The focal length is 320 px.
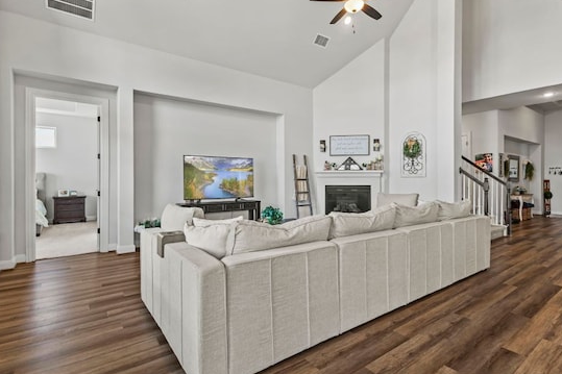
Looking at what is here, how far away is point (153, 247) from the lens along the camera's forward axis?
2535 mm

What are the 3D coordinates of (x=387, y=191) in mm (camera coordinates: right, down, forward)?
(2321, 87, 6809)

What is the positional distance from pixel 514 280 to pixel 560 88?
4.14 metres

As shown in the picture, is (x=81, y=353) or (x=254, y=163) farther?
(x=254, y=163)

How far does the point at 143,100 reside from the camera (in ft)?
17.9

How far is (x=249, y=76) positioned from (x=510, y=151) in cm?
760

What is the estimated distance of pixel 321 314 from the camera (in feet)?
6.98

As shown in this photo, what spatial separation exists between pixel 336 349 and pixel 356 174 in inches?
199

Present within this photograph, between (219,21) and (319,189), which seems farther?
(319,189)

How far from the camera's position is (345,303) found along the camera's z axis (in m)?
2.27

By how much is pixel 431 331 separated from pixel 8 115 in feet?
17.6

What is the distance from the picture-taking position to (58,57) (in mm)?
4436

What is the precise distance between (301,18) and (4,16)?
415 cm

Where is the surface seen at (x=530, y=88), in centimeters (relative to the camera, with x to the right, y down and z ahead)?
(440, -175, 540)

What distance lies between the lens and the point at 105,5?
170 inches

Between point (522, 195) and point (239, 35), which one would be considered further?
point (522, 195)

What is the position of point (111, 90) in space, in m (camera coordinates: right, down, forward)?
(-2.67, -1.53, 5.06)

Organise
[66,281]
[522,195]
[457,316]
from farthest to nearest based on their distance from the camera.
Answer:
[522,195]
[66,281]
[457,316]

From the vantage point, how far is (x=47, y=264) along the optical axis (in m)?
4.40

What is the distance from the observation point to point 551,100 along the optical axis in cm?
628

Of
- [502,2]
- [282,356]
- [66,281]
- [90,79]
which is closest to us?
[282,356]

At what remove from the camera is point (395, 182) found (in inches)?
265

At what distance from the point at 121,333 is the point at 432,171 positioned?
19.0 ft
